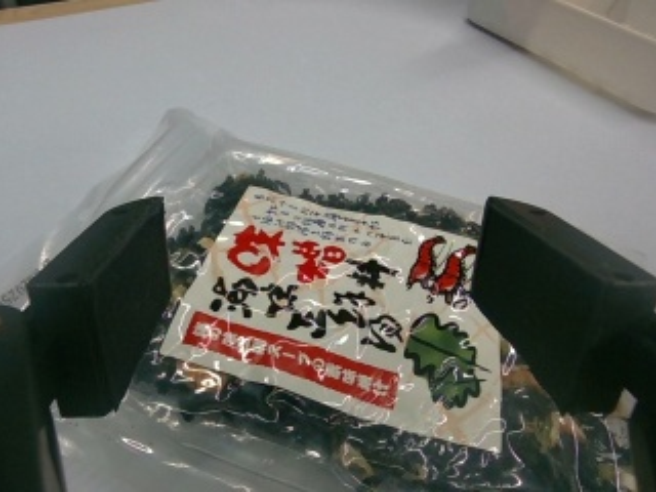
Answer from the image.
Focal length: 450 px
Locate a cream tray and estimate the distance from the camera (mm).
Answer: x=622, y=50, 363 mm
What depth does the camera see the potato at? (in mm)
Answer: This image doesn't seem to have a potato in it.
